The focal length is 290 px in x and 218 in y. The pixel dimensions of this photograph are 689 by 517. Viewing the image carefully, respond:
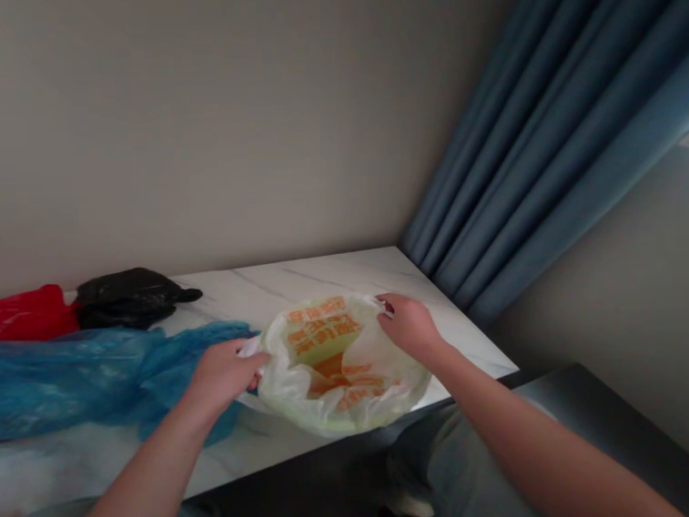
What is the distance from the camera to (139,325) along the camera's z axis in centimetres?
59.6

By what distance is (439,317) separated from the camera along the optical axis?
76.8 centimetres

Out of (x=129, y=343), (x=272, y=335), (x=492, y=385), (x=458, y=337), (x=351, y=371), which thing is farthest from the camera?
(x=458, y=337)

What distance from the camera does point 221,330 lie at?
24.48 inches

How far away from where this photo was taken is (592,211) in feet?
1.59

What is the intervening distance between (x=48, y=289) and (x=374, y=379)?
721mm

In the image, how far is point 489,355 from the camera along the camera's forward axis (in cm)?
69.4

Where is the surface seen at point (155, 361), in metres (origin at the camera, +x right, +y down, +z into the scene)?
(-0.378, 0.272, 0.573)

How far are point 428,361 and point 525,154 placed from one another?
0.52m

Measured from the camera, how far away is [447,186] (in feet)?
2.37

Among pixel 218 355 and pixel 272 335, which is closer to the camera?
pixel 218 355

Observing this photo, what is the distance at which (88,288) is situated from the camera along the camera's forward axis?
1.933 feet

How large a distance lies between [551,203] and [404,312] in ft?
1.31

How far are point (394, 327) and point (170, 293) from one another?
1.612 feet

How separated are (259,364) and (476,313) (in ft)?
2.08

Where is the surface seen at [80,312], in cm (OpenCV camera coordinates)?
(-51.5, 13.9, 56.4)

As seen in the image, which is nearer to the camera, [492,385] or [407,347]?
[492,385]

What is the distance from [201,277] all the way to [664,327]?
3.486 feet

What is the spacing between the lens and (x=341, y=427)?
0.34 m

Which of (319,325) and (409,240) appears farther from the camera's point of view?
(409,240)

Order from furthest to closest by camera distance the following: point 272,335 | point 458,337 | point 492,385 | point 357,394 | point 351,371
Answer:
point 458,337 > point 351,371 > point 272,335 > point 357,394 > point 492,385

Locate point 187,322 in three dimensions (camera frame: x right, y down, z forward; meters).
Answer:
(-0.357, 0.195, 0.657)

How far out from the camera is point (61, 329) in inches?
21.08
